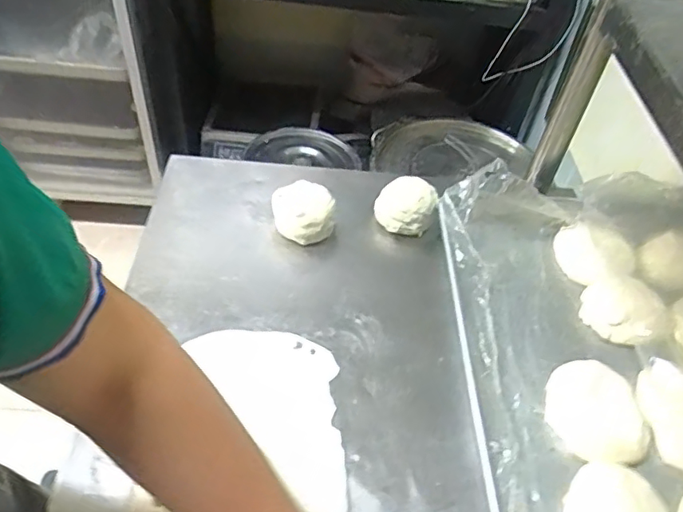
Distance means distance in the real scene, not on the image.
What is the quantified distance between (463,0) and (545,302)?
0.99m

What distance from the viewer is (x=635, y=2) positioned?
58.0 centimetres

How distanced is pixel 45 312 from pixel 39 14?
1448mm

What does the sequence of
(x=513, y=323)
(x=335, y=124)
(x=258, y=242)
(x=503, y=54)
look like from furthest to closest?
(x=335, y=124), (x=503, y=54), (x=258, y=242), (x=513, y=323)

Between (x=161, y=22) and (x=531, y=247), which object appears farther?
(x=161, y=22)

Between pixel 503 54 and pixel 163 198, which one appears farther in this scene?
pixel 503 54

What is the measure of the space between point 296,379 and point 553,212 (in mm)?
392

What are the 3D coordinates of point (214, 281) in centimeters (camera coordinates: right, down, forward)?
(-14.9, 3.0, 66.8)

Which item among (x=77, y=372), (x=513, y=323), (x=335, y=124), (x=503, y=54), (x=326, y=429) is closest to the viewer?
(x=77, y=372)

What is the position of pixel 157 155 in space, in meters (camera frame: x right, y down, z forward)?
(-0.518, -0.283, 1.612)

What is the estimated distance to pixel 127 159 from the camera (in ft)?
5.37

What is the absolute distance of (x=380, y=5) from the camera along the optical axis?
1.35m

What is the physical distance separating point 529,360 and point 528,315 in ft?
0.21

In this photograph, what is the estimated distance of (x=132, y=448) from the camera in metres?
0.33

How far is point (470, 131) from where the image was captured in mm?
1623

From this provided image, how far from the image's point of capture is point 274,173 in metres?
0.78

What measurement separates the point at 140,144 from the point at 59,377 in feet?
4.59

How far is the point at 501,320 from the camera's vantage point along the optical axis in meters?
0.65

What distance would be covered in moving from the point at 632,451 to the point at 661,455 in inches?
2.05

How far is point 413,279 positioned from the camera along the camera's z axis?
689 millimetres

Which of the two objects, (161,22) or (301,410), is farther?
(161,22)

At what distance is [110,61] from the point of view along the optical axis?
143.7 cm

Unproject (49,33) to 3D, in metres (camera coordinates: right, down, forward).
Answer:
(-0.733, -0.560, 1.449)
